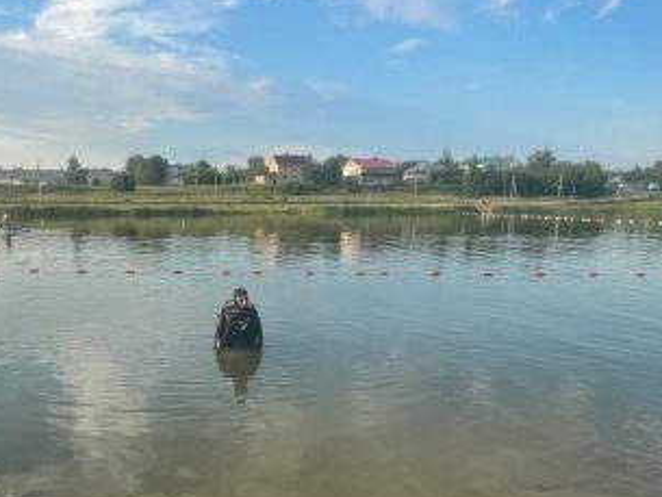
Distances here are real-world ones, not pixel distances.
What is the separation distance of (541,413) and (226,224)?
201 ft

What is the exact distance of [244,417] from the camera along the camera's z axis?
14.0 m

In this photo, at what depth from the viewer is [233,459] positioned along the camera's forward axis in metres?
11.9

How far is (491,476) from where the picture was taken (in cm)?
1164

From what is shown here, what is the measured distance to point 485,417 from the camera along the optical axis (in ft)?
47.8

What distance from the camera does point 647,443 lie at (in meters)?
13.5

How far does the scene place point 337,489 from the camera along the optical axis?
10.9 metres

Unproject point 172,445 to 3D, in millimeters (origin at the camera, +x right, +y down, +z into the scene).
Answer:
(-2784, 3470, 12297)

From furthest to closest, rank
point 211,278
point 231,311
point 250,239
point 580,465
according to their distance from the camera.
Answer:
point 250,239, point 211,278, point 231,311, point 580,465

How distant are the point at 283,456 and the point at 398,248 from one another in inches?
1607

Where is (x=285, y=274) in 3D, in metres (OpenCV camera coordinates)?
(-2.40, 1.39, 37.07)

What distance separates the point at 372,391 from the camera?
16.2m

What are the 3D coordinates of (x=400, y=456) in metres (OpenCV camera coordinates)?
(1.16, 3.57, 12.31)

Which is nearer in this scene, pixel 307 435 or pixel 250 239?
pixel 307 435

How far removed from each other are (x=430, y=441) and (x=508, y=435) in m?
1.57

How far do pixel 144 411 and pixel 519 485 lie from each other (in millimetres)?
7203

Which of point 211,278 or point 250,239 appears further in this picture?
point 250,239

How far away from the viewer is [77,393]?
1503 centimetres

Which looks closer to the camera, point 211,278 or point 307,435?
point 307,435

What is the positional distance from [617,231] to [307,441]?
2579 inches

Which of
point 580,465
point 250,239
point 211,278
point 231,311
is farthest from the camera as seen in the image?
point 250,239

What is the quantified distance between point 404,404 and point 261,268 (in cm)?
2499

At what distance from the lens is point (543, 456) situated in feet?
41.3
